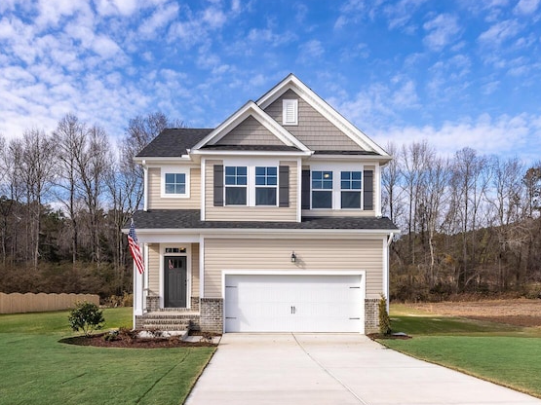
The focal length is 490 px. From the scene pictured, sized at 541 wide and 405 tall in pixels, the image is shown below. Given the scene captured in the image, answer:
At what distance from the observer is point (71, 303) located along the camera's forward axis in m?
32.5

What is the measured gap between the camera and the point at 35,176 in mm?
41629

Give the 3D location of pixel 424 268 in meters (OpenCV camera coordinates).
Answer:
(13.80, 5.89, 44.02)

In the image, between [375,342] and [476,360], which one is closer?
[476,360]

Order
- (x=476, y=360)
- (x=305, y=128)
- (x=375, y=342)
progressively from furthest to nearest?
1. (x=305, y=128)
2. (x=375, y=342)
3. (x=476, y=360)

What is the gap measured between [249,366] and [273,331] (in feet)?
20.9

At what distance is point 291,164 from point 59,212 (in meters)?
34.5

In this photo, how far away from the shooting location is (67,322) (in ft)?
70.5

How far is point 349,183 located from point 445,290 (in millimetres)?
28510

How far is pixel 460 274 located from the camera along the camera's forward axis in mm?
45110

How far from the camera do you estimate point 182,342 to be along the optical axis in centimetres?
1467

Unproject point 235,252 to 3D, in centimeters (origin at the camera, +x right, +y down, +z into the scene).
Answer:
(-122, 175, 1724)

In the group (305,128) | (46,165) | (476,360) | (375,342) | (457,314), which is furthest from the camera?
(46,165)

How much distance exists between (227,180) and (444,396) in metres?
11.3

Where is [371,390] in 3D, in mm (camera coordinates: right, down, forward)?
(1709, 3176, 8295)

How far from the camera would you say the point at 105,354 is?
476 inches

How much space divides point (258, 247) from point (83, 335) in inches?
250

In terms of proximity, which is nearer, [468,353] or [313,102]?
[468,353]

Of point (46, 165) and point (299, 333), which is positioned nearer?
point (299, 333)

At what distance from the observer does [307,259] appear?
681 inches

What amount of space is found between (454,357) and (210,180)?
32.4 ft

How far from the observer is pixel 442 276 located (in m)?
44.0

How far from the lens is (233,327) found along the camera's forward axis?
676 inches
